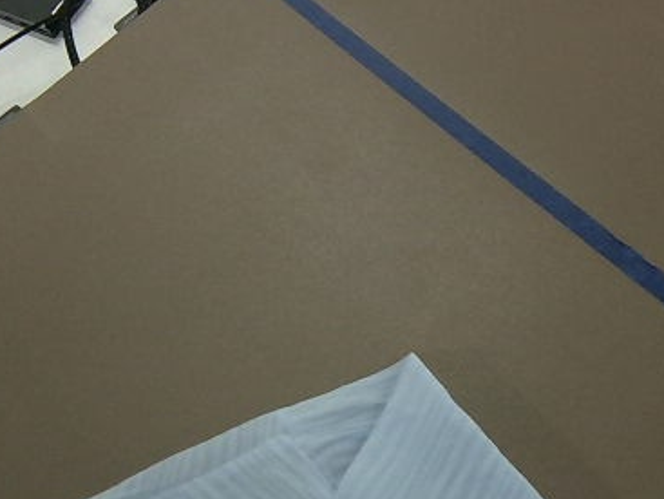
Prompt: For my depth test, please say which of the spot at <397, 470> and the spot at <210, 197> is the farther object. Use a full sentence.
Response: Seen from the camera, of the spot at <397, 470> and the spot at <210, 197> the further one is the spot at <210, 197>.

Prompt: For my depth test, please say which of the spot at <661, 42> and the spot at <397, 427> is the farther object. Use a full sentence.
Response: Seen from the camera, of the spot at <661, 42> and the spot at <397, 427> the further one is the spot at <661, 42>.

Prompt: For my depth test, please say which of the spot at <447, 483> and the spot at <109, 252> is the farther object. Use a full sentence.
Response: Seen from the camera, of the spot at <447, 483> and the spot at <109, 252> the further one is the spot at <109, 252>.

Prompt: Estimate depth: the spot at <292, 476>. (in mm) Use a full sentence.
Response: The spot at <292, 476> has a depth from the camera of 313 mm.

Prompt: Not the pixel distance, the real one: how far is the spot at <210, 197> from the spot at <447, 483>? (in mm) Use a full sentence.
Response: A string stretched from the spot at <210, 197> to the spot at <447, 483> would measure 170 mm.

